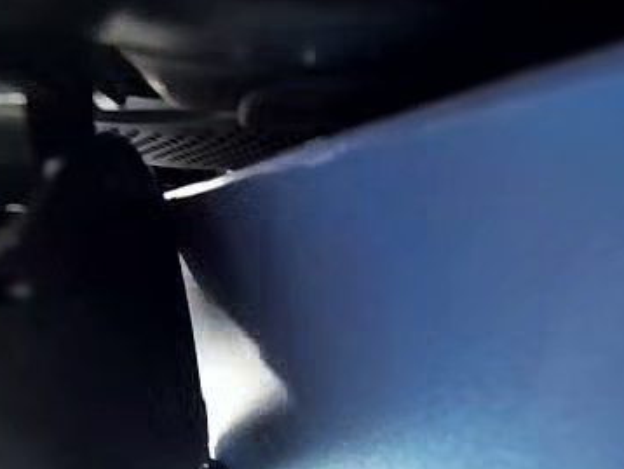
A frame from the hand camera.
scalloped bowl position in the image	Not in this picture.
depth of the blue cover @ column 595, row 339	0.034 m.
